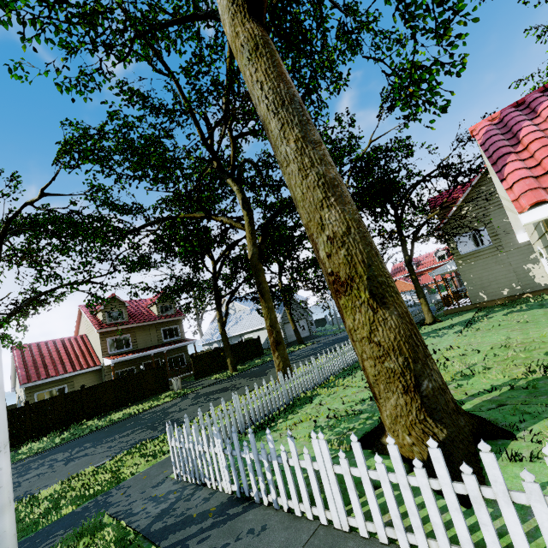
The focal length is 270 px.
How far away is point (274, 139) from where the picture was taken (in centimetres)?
541

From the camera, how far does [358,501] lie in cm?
321

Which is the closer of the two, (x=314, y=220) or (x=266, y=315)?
(x=314, y=220)

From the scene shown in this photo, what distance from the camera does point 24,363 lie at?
71.5 ft

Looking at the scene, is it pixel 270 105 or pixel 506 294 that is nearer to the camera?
pixel 270 105

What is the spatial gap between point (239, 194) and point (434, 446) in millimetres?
14294

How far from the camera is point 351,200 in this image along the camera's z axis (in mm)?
5105

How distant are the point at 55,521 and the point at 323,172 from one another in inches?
351

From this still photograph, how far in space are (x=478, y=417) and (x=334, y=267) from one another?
11.1 ft

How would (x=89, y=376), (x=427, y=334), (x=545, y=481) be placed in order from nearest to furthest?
(x=545, y=481)
(x=427, y=334)
(x=89, y=376)

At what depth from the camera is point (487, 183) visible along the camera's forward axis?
64.1 ft

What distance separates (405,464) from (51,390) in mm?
26830

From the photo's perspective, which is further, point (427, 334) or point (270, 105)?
point (427, 334)

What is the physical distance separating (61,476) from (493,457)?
457 inches

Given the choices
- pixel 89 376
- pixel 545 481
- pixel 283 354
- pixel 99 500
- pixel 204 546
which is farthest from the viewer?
pixel 89 376

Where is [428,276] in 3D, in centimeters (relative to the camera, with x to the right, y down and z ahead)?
(3120, 60, 5531)

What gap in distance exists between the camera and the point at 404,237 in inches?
750

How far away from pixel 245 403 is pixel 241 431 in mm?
715

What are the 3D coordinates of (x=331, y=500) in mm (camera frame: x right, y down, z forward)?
(726, 2845, 3441)

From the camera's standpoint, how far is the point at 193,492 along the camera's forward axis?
17.0 feet

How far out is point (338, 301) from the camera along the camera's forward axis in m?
4.83

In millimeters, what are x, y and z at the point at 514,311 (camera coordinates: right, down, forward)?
(12977, 2013, 14805)

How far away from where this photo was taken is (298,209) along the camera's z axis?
5441mm
